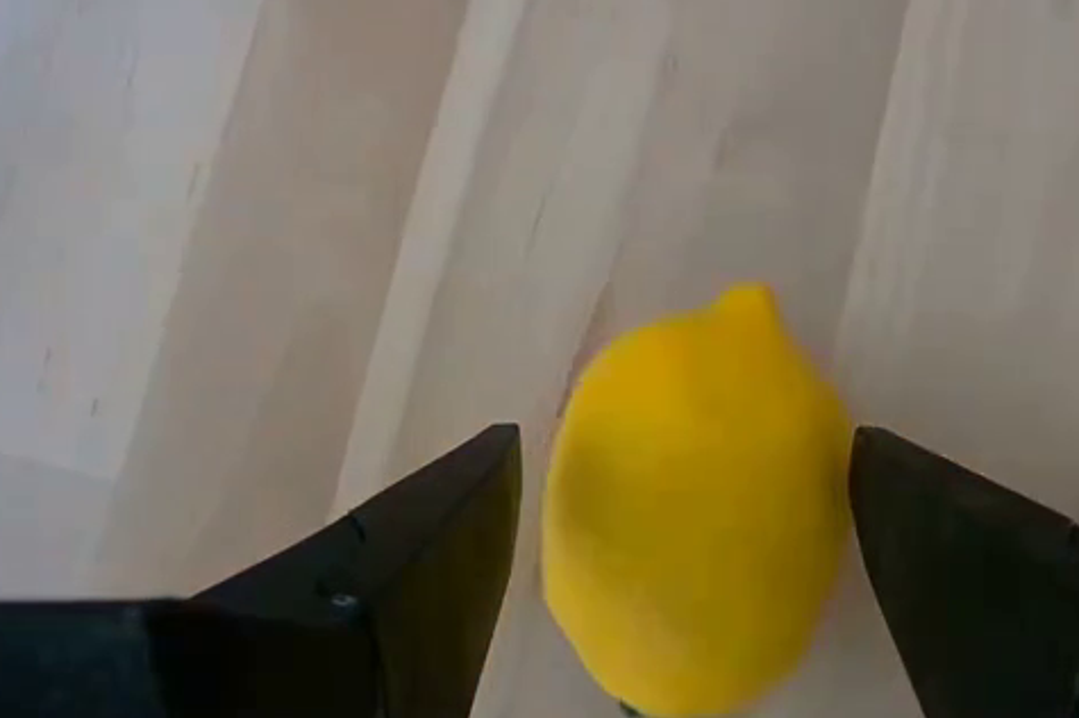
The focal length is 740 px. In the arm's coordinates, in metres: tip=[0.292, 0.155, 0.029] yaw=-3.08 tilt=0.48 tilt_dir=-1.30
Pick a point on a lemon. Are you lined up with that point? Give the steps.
Lemon: pixel (693, 503)
Spot straight below the gripper: (694, 454)
Offset right in the picture ≈ 0.000 m
Offset up in the picture ≈ -0.008 m
Picture right, in the arm's axes = (cos(yaw), sin(yaw)) = (cos(-3.08), sin(-3.08)) = (-0.998, -0.062)
Picture up, in the arm's axes = (-sin(yaw), cos(yaw)) = (0.062, -0.998)
Move = offset right * picture right + offset up * picture up = 0.000 * (-0.998, -0.062) + (-0.008) * (0.062, -0.998) = (0.000, 0.008) m
Target = tip + move = (0.292, 0.155) + (0.000, 0.008) = (0.292, 0.163) m
Distance to move = sqrt(0.000^2 + 0.008^2) = 0.008 m
Lined up (within 0.02 m)? 0.008 < 0.02, so yes
